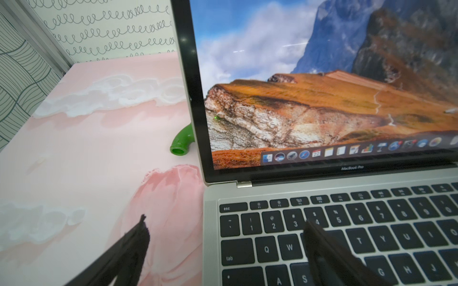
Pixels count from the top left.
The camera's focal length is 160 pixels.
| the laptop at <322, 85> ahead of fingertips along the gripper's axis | 6 cm |
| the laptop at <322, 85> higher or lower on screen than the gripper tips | higher |
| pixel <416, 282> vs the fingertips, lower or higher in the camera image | lower |
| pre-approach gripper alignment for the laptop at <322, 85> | right 7 cm, up 7 cm |
